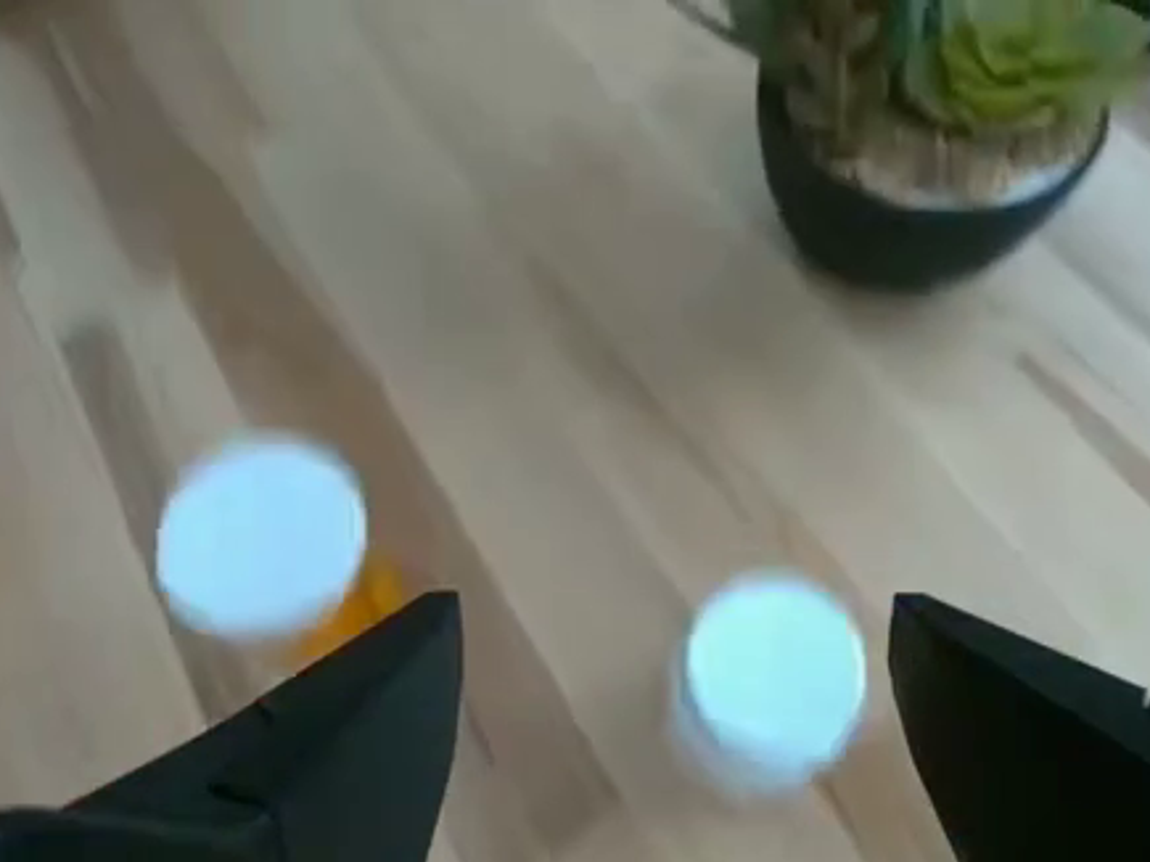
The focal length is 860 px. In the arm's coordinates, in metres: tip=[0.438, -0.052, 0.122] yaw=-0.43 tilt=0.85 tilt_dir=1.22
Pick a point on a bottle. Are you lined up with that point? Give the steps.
Bottle: at (773, 670)
Going straight down, the gripper lands at: (692, 728)
Gap right in the picture ~ 0.016 m
Gap up in the picture ~ 0.011 m
Picture right, in the arm's axes = (cos(yaw), sin(yaw)) = (cos(-0.43), sin(-0.43)) = (0.909, -0.417)
Picture up, in the arm's axes = (-sin(yaw), cos(yaw)) = (0.417, 0.909)
Move = gap right * picture right + gap up * picture up = 0.016 * (0.909, -0.417) + 0.011 * (0.417, 0.909) = (0.019, 0.003) m
Goal = tip + move = (0.438, -0.052) + (0.019, 0.003) = (0.457, -0.049) m
Length of the move = sqrt(0.019**2 + 0.003**2) = 0.019 m
Lined up (within 0.02 m)? 0.019 < 0.02, so yes
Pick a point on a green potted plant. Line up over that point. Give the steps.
Green potted plant: at (939, 107)
Going straight down, the gripper lands at: (692, 728)
Gap right in the picture ~ 0.074 m
Gap up in the picture ~ 0.165 m
Picture right, in the arm's axes = (cos(yaw), sin(yaw)) = (cos(-0.43), sin(-0.43)) = (0.909, -0.417)
Picture up, in the arm's axes = (-sin(yaw), cos(yaw)) = (0.417, 0.909)
Move = gap right * picture right + gap up * picture up = 0.074 * (0.909, -0.417) + 0.165 * (0.417, 0.909) = (0.136, 0.119) m
Goal = tip + move = (0.438, -0.052) + (0.136, 0.119) = (0.574, 0.067) m
Length of the move = sqrt(0.136**2 + 0.119**2) = 0.181 m
Lined up before moving (within 0.02 m)? 0.181 >= 0.02, so no
